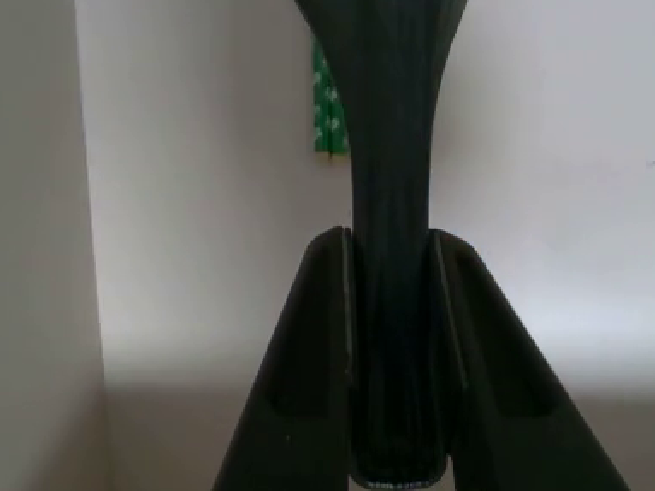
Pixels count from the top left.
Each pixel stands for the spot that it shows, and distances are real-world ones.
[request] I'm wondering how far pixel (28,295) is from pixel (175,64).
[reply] 11.4 cm
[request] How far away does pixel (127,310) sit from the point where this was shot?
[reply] 26.2 cm
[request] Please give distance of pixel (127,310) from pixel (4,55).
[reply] 11.6 cm
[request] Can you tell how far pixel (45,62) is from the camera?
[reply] 22.9 cm
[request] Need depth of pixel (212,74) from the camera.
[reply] 24.7 cm
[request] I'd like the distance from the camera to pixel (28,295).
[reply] 22.2 cm
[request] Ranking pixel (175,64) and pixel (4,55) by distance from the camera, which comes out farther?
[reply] Pixel (175,64)
